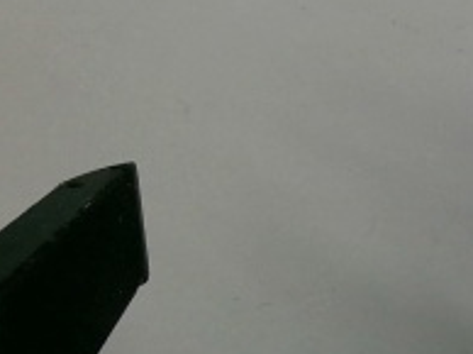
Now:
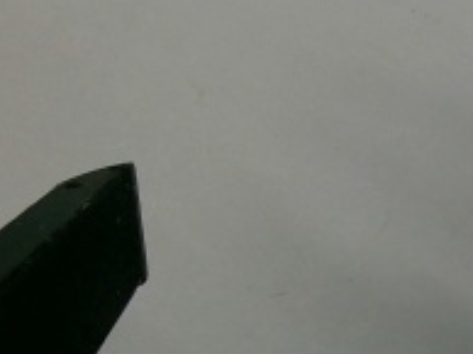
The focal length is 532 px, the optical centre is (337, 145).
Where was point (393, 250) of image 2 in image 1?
[379, 261]
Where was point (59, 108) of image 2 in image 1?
[43, 127]
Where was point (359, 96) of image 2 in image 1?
[344, 107]
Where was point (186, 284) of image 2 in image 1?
[170, 301]
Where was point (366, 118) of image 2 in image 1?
[351, 129]
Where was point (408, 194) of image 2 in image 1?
[393, 204]
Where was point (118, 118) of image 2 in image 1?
[102, 135]
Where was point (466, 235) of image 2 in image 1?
[453, 244]
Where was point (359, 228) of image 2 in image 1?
[345, 239]
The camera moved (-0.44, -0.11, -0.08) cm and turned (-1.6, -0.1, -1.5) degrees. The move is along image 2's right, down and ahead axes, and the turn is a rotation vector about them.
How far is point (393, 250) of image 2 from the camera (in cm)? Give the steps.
Match in image 1: (379, 261)
Lens distortion: small
Corrected for the turn = (379, 261) rotated by (1.6, 0.1, 1.5) degrees = (377, 247)
Disparity in x = 377 - 393 = -16 px
Pixels from centre = 377 - 337 = 40 px
Depth = (focal length * move right - pixels from centre * move ahead) / disparity = (532 * (-0.44) - 40 * (-0.08)) / (-16) = (-234.08 - (-3.2)) / (-16) = -230.88 / (-16) = 14.4 cm
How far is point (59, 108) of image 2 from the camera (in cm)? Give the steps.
Match in image 1: (43, 127)
Lens distortion: small
Corrected for the turn = (43, 127) rotated by (1.6, 0.1, 1.5) degrees = (45, 104)
Disparity in x = 45 - 59 = -14 px
Pixels from centre = 45 - 337 = -292 px
Depth = (focal length * move right - pixels from centre * move ahead) / disparity = (532 * (-0.44) - (-292) * (-0.08)) / (-14) = (-234.08 - 23.36) / (-14) = -257.44 / (-14) = 18.4 cm
